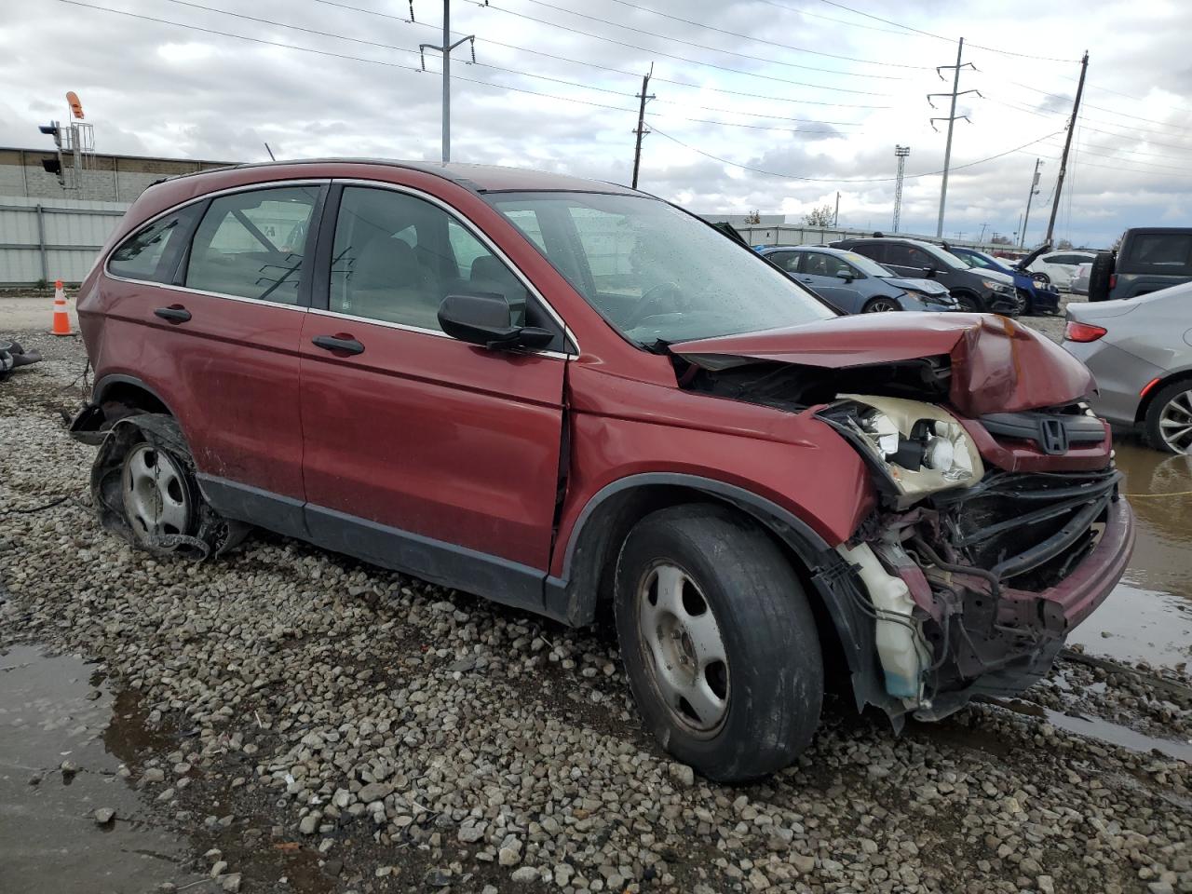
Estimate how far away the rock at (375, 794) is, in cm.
276.4
